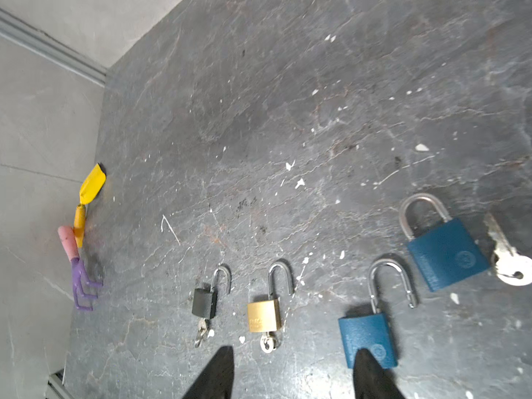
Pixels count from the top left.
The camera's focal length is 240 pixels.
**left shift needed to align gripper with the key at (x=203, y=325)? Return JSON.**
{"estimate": true}

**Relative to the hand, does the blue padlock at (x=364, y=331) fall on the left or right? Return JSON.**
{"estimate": "right"}

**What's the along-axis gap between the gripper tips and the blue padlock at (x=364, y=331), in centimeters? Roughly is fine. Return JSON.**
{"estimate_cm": 7}

